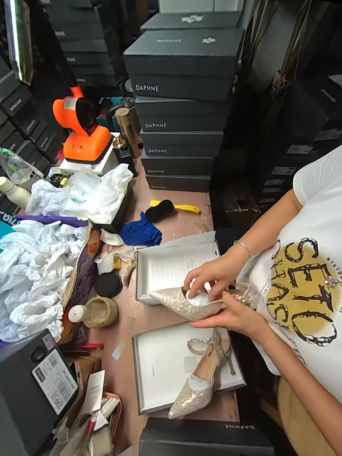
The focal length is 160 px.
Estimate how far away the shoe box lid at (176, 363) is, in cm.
49.3
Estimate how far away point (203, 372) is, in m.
0.410
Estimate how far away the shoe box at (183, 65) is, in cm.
47.8
